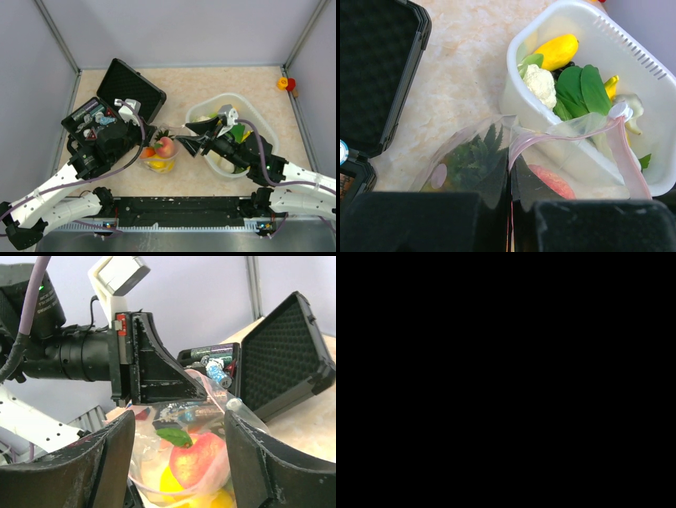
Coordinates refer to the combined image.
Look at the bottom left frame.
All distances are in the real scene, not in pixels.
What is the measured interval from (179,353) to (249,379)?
295 millimetres

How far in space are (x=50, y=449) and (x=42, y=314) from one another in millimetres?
319

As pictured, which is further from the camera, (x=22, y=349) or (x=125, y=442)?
(x=22, y=349)

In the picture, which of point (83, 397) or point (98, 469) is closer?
point (98, 469)

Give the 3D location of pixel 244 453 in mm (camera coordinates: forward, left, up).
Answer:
(99, -34, -32)

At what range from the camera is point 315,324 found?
17.72 inches

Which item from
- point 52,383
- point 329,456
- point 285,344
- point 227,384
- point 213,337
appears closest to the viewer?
point 329,456

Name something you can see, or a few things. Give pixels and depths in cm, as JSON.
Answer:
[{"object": "peach", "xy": [197, 458], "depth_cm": 26.1}]

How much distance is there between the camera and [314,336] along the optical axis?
40.4 cm

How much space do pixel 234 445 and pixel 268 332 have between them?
581mm

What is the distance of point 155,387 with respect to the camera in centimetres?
26.2

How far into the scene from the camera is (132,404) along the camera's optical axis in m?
0.27

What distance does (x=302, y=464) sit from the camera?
2.50 inches

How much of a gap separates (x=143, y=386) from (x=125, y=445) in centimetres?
13.9

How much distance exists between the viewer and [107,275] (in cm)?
21.8

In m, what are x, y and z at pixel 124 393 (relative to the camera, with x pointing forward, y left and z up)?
(0.247, 0.046, -0.012)

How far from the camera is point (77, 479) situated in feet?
0.22

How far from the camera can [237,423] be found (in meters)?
0.12
